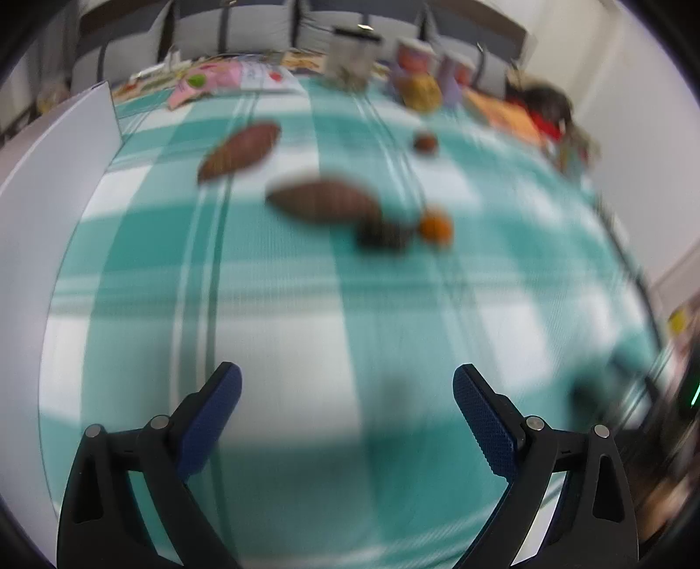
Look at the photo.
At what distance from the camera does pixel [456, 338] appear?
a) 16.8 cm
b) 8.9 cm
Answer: a
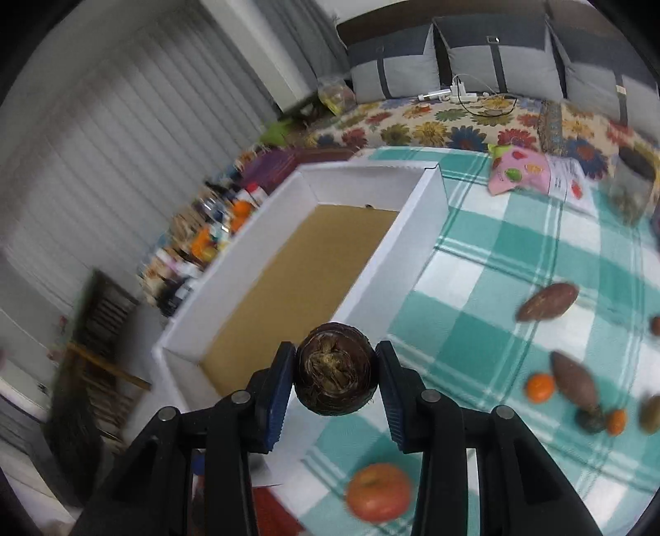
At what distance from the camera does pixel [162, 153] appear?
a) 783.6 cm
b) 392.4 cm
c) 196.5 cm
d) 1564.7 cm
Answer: c
